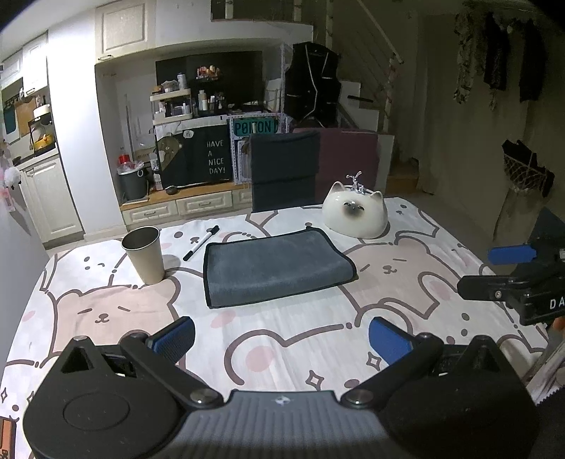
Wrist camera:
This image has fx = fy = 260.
Input: What's the depth of the white cat-shaped pot at (356,214) in this frame? Measure in centimetres.
Output: 61.7
Input: What's the depth of the spot at (435,142) in this frame? Measure in centimetres.
Output: 245.1
Input: What's the depth of the spot at (113,339) in this frame? Measure in centimetres.
Output: 39.2
Input: What's the depth of the dark chair at (284,169) in this frame? Measure in centimetres.
Output: 130.6
Input: What's the depth of the table at (106,311) in this frame? Measure in centimetres.
Output: 44.1
